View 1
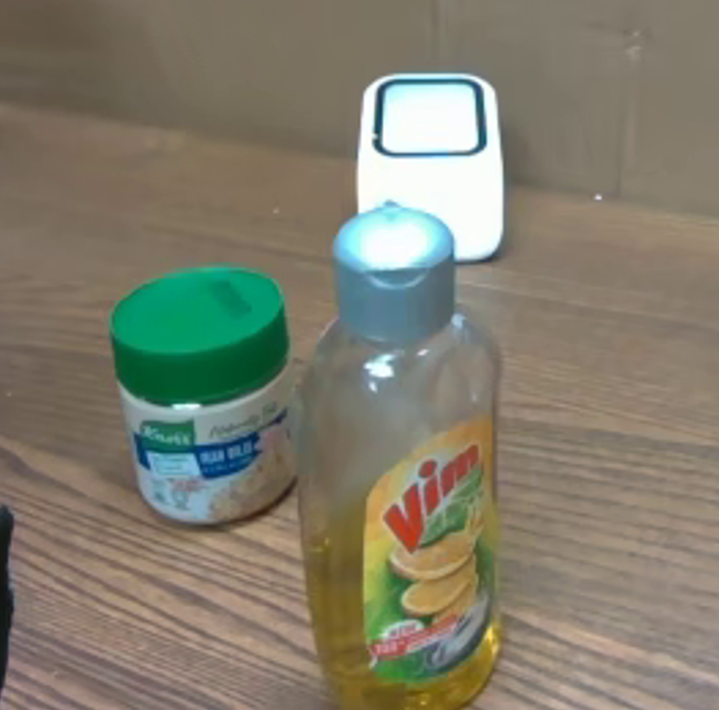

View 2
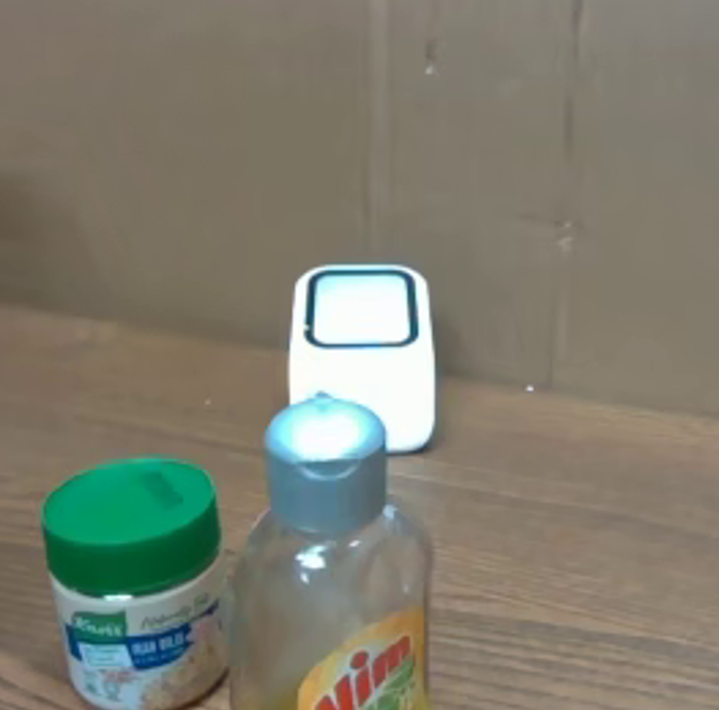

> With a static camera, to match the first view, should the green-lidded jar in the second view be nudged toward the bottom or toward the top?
Toward the top.
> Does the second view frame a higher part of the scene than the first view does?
Yes.
